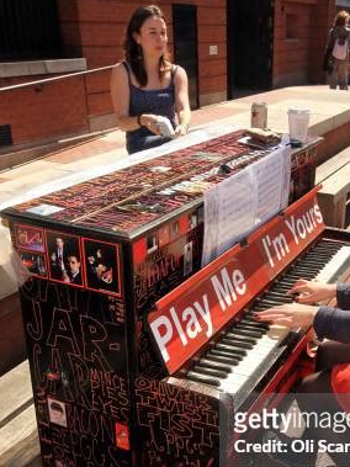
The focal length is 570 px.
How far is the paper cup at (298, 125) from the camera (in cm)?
369.9
